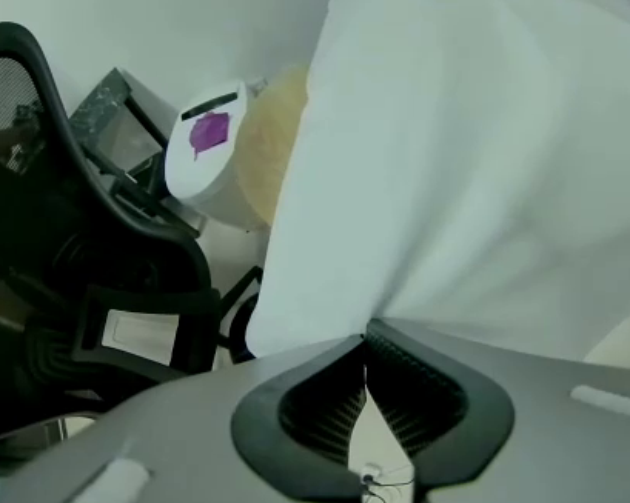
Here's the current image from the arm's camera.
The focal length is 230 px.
Looking at this photo, what's the depth of the spot at pixel column 185, row 186? A rough figure will do.
Maybe 78 cm.
From the camera, how far is the spot at pixel column 194, row 223? A rough figure will do.
Depth: 132 cm.
How far off is the spot at pixel column 224, row 283 from whoever took this picture? A rough figure will do.
The camera is 114 cm from the spot at pixel column 224, row 283.
From where this photo was taken, how far away is the spot at pixel column 208, row 271? A rough figure will do.
I'd estimate 59 cm.
please estimate depth for the spot at pixel column 184, row 40
A rough figure will do.
The spot at pixel column 184, row 40 sits about 75 cm away.
Report the depth value at the spot at pixel column 245, row 89. A rough figure will do.
The spot at pixel column 245, row 89 sits about 88 cm away.
